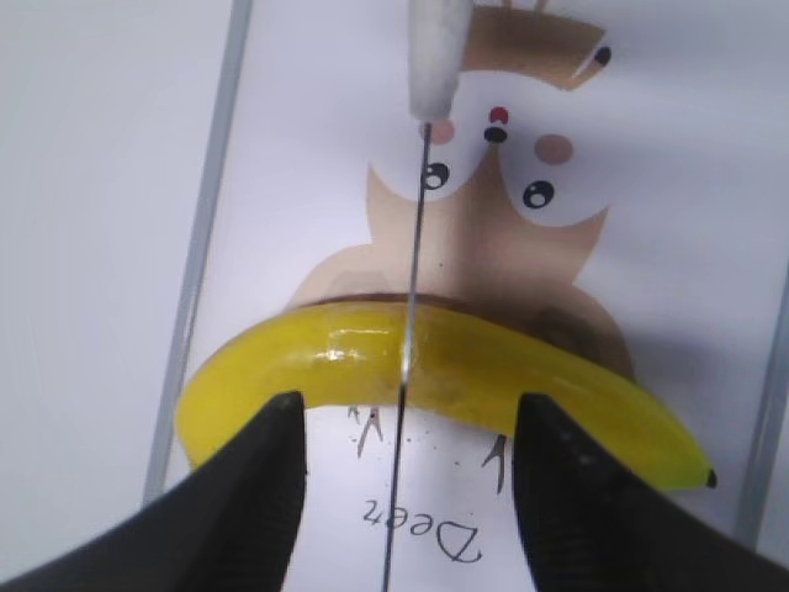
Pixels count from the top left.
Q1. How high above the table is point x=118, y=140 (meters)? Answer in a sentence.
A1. It's 0.000 metres up.

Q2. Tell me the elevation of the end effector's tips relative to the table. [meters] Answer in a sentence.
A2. The tips are 0.103 metres up.

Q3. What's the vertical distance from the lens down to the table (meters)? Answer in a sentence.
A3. The camera is at 0.222 metres.

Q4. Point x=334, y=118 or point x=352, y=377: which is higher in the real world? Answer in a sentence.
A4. It's point x=352, y=377.

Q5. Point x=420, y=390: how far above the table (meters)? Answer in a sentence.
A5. It's 0.033 metres up.

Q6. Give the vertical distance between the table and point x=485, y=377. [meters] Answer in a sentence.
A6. Its height is 0.032 metres.

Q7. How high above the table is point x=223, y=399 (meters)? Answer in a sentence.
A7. Its height is 0.027 metres.

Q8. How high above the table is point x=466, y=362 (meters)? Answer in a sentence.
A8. It's 0.032 metres up.

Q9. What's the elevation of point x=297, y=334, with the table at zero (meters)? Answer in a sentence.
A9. Its height is 0.032 metres.

